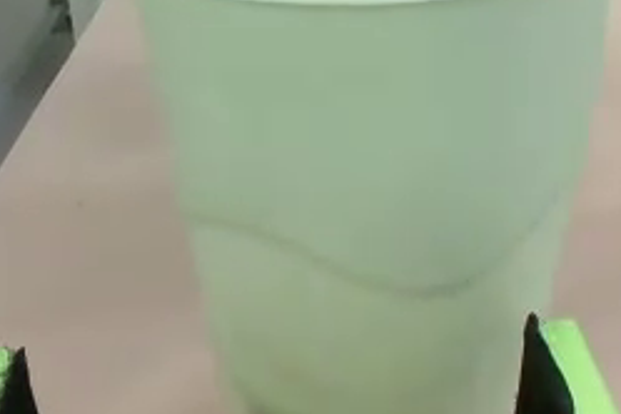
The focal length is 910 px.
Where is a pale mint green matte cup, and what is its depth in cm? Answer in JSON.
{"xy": [375, 31], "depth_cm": 11.7}
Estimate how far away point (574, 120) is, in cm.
13.8
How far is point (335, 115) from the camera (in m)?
0.12
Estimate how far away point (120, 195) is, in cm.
37.9
